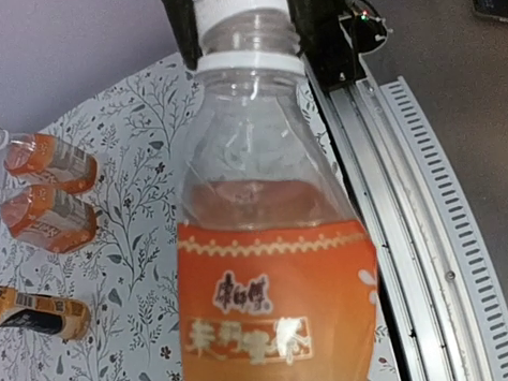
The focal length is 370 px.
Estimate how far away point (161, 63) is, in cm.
63.4
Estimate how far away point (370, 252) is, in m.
0.067
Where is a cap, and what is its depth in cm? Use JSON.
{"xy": [215, 8], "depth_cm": 7.6}
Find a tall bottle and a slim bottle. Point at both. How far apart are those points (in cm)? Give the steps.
Tall bottle: pixel (278, 261), depth ~ 6.0 cm
Slim bottle: pixel (36, 158), depth ~ 46.5 cm
Offset across the image ~ 36.6 cm
Depth offset = 46.5 - 6.0 = 40.5 cm
Straight-line distance = sqrt(offset across the image**2 + depth offset**2) = sqrt(36.6**2 + 40.5**2) = 54.6 cm
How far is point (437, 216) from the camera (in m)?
0.395
